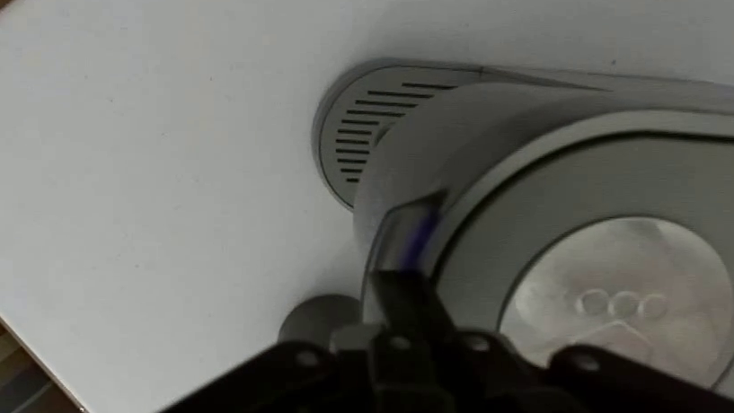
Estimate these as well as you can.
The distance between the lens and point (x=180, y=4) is 43 centimetres.
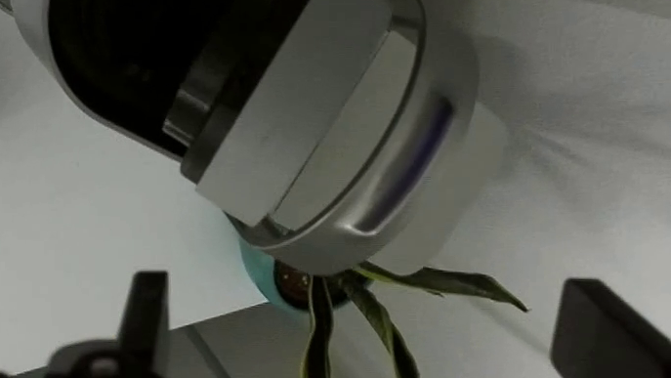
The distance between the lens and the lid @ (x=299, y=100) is 23 centimetres.
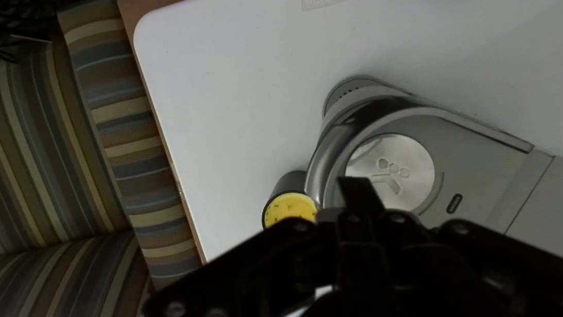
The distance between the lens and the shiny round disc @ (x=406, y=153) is 25 centimetres.
